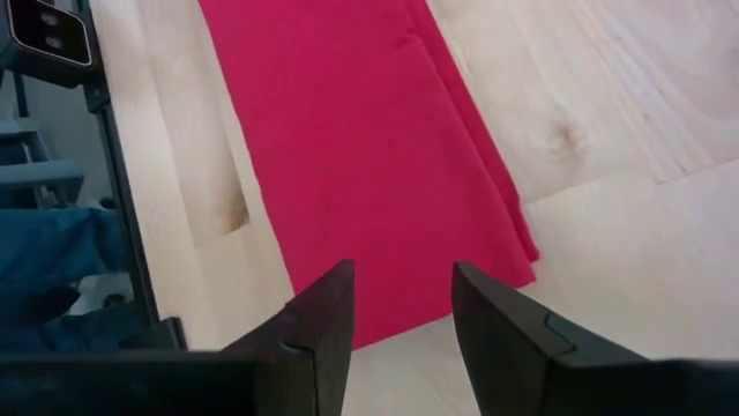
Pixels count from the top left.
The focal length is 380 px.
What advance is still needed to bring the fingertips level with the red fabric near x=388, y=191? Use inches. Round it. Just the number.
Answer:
3
